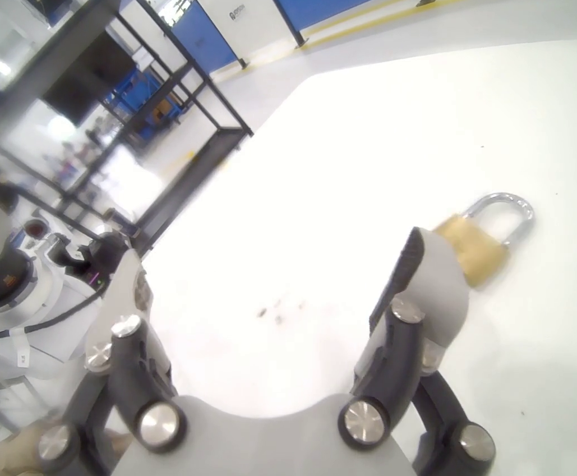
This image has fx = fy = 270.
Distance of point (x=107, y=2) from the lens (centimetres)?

89.2 centimetres.

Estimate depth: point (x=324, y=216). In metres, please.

0.306 metres.

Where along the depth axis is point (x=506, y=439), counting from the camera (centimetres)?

13.5 centimetres.

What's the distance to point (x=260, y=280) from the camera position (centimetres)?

30.8 centimetres.

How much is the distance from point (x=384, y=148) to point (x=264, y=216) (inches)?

6.8 inches.

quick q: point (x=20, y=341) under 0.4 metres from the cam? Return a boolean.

True

